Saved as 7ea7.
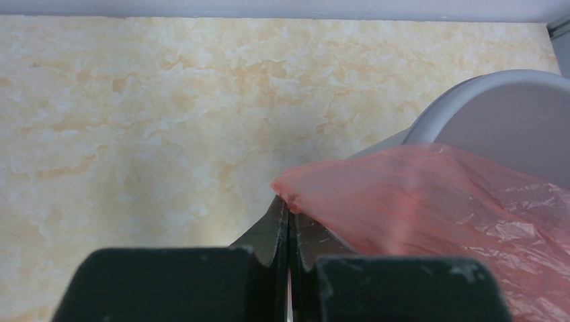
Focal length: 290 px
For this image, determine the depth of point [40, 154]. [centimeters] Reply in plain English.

That's 31.0 centimeters.

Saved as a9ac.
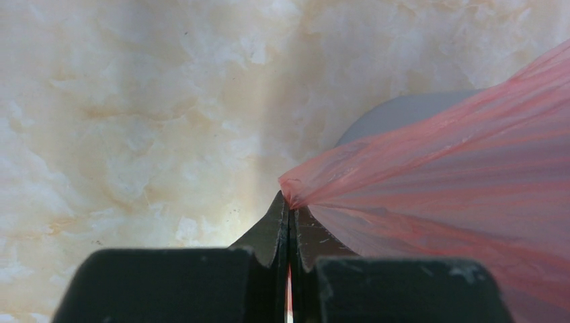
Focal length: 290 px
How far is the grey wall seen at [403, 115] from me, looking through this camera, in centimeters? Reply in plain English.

Around 23.3 centimeters.

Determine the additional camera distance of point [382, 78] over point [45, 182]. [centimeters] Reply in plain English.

It's 6.3 centimeters farther away.

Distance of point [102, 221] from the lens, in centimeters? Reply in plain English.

18.3 centimeters or so.

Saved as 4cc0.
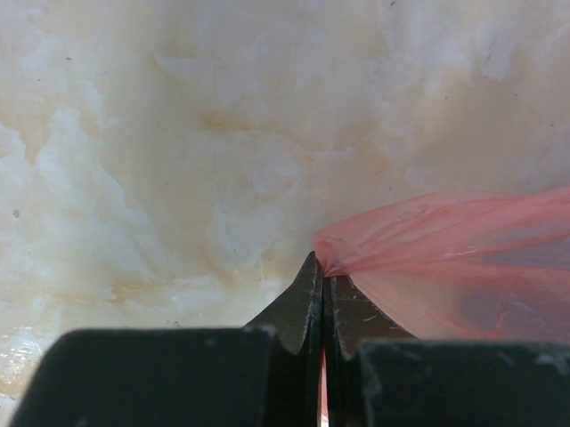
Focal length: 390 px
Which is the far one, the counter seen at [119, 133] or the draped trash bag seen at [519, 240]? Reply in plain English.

The draped trash bag is further away.

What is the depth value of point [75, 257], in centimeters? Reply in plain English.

14.4 centimeters from the camera.

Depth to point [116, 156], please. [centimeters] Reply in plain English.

The camera is 13.3 centimeters from point [116, 156].

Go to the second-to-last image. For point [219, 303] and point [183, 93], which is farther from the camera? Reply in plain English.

It's point [183, 93].

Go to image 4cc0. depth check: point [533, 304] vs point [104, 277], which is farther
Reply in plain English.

It's point [533, 304].

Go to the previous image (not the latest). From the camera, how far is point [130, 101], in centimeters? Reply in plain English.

The depth is 17.3 centimeters.

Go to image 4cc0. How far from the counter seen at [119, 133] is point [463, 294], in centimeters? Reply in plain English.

Around 16.5 centimeters, point to point.

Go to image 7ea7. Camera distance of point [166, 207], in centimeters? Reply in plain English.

I'd estimate 34.0 centimeters.

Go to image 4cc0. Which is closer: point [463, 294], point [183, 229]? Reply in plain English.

Point [183, 229] is closer to the camera.

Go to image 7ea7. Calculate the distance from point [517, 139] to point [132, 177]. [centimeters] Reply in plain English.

~36.4 centimeters

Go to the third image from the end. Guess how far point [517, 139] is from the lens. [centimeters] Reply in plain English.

It's about 19.2 centimeters away.

